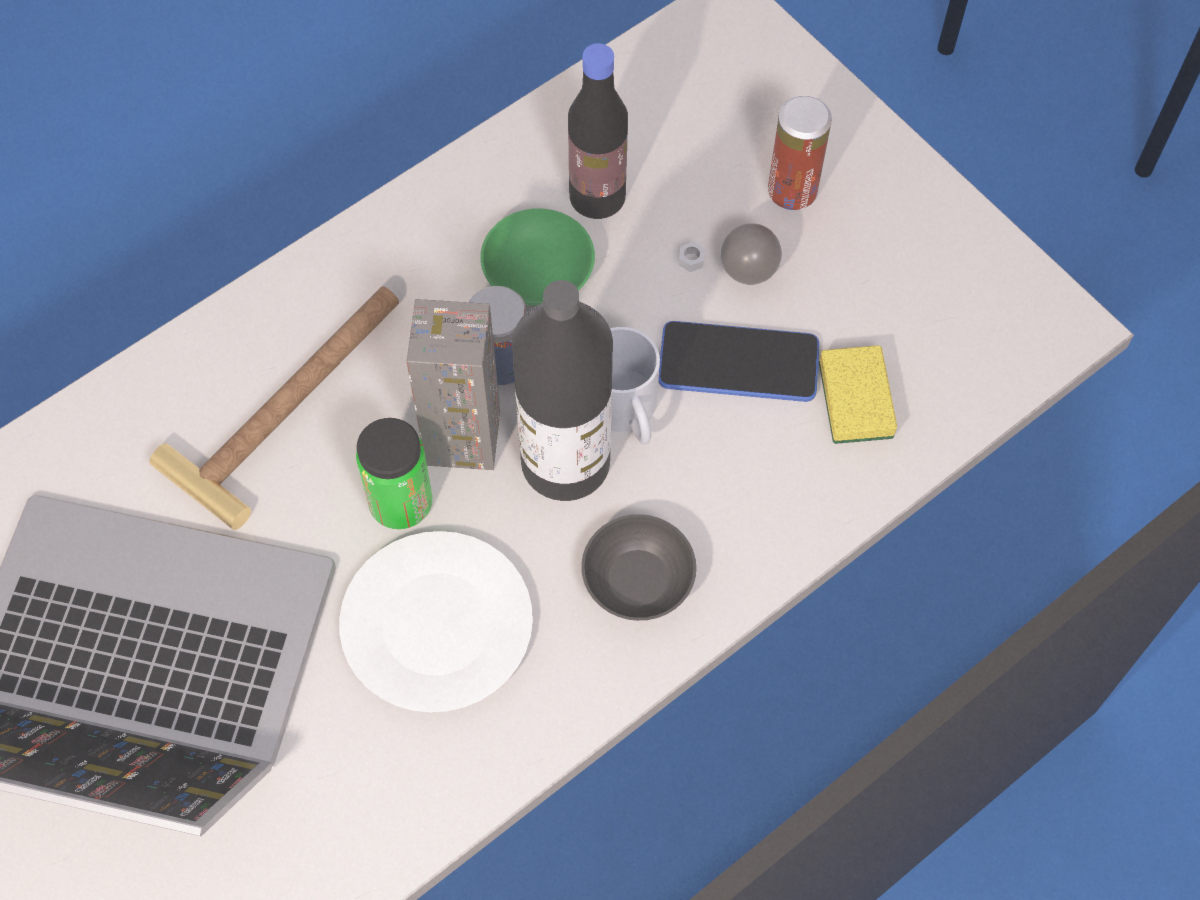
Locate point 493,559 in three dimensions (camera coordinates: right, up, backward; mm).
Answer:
(-101, -104, -1715)

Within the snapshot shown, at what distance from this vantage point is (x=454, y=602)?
1.705 metres

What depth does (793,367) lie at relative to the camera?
5.956ft

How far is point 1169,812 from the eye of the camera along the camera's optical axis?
7.877 ft

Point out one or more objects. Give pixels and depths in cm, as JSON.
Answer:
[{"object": "laptop", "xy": [148, 662], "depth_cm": 166.8}, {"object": "ball", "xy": [751, 254], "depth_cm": 181.7}]

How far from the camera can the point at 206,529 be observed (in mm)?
1742

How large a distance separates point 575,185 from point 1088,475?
43.29 inches

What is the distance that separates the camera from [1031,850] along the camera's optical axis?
2.377 meters

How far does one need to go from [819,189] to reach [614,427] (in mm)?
364

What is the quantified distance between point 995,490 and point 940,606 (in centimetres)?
20.3

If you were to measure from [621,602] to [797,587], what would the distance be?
169 millimetres

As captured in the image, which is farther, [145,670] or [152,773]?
[145,670]

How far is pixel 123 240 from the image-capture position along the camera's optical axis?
2.795 metres

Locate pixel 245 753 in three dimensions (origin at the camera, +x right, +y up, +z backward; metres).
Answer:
(-0.320, -0.274, -1.630)

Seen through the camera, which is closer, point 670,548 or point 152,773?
point 152,773

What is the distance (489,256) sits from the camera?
186.1cm

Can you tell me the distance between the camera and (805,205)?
6.238 ft

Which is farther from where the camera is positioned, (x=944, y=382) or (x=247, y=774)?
(x=944, y=382)
